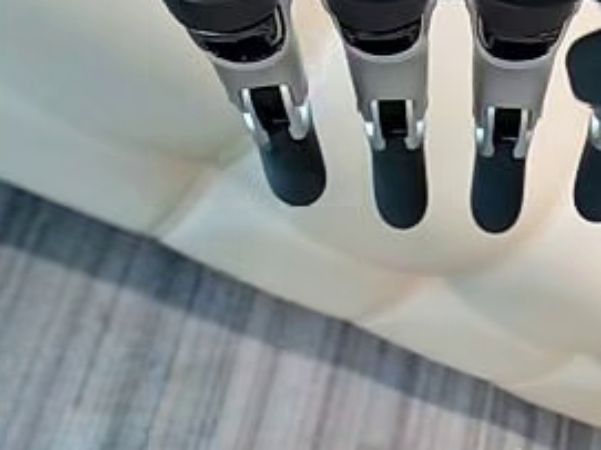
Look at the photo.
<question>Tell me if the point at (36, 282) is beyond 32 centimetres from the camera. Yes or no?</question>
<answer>Yes.</answer>
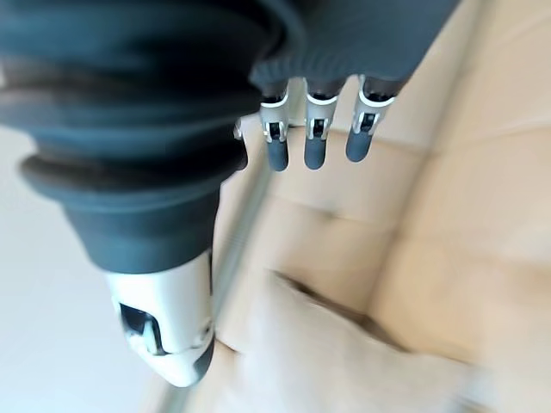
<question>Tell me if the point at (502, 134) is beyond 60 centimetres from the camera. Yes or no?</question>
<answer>No.</answer>
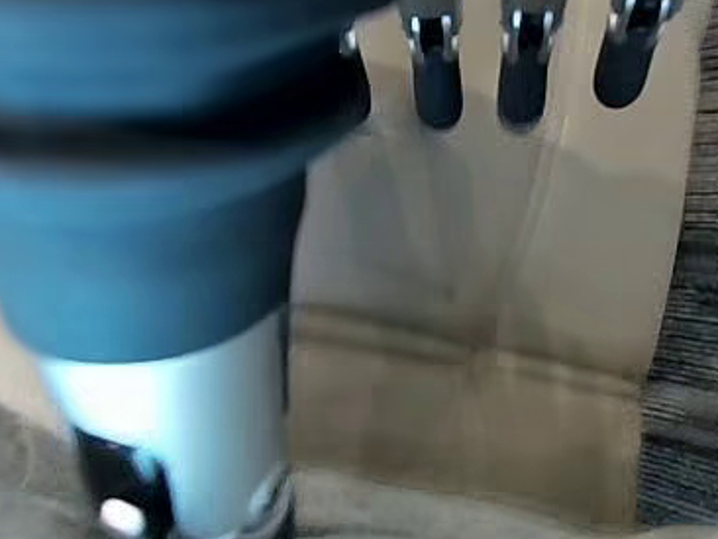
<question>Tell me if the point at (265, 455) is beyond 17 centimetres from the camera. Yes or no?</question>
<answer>No.</answer>
